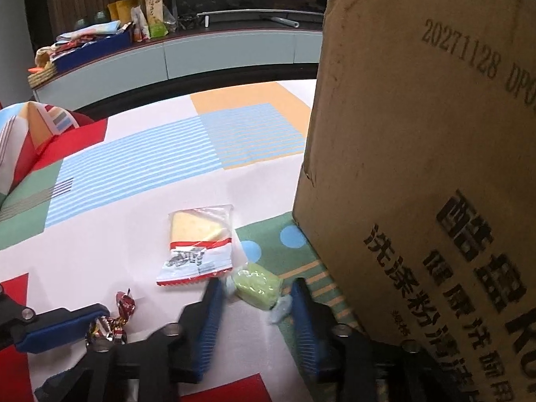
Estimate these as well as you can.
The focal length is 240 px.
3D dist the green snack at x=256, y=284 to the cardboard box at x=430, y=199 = 9 cm
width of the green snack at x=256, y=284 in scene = 3 cm
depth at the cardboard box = 5 cm
